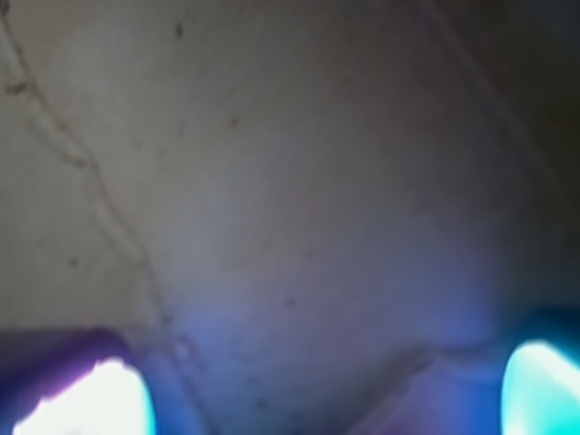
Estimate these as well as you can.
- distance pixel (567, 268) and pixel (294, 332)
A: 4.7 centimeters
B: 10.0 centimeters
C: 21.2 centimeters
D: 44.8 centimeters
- A: 4.7 centimeters
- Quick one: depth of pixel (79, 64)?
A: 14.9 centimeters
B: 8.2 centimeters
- B: 8.2 centimeters
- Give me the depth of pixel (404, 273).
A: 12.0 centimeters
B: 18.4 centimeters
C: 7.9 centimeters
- C: 7.9 centimeters
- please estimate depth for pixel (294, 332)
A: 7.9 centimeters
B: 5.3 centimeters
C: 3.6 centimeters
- A: 7.9 centimeters
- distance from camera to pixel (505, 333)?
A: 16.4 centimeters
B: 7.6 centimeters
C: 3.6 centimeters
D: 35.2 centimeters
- B: 7.6 centimeters
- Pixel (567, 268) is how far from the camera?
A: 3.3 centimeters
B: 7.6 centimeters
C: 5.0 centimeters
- B: 7.6 centimeters
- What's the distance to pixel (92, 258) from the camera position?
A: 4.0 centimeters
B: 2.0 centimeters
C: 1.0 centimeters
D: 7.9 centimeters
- D: 7.9 centimeters
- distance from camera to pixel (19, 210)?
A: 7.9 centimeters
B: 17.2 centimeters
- A: 7.9 centimeters
